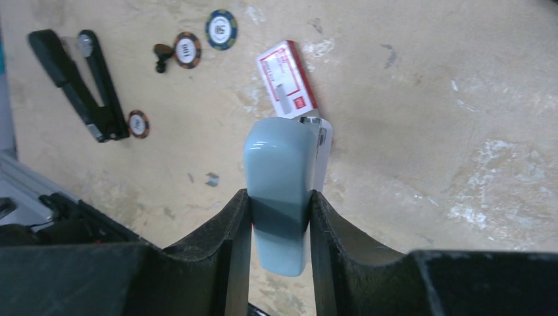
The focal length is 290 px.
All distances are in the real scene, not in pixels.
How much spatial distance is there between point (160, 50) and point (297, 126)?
0.900 ft

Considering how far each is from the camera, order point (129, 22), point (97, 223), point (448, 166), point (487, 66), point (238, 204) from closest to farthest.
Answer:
point (238, 204), point (487, 66), point (448, 166), point (129, 22), point (97, 223)

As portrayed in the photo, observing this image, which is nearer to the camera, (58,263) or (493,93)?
(58,263)

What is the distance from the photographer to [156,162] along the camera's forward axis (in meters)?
0.393

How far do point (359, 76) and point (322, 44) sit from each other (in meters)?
0.046

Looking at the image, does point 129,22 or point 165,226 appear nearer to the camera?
point 129,22

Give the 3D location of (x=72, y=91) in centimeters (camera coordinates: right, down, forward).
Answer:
(-26.5, -8.8, 35.3)

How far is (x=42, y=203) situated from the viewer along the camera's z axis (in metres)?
0.534

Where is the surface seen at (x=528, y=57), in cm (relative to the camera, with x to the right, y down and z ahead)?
(17.3, -7.4, 20.0)

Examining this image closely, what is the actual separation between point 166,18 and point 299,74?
184 millimetres

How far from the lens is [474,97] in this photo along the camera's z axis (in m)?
0.220

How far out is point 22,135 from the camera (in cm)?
53.8

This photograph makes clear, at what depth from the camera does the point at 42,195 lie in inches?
20.28

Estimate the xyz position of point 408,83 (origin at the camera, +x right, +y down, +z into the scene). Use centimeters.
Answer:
(10.3, -6.5, 23.7)

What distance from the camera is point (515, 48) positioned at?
20.2cm

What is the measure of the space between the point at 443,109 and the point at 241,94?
0.194 m

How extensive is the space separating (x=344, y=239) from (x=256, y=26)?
0.836 ft

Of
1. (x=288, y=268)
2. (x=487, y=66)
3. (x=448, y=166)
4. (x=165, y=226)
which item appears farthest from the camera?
(x=165, y=226)

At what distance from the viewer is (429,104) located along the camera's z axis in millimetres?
234

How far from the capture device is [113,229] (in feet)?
1.538

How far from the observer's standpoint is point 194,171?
36.6 cm

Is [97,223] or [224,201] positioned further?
[97,223]

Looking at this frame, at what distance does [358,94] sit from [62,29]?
438 mm
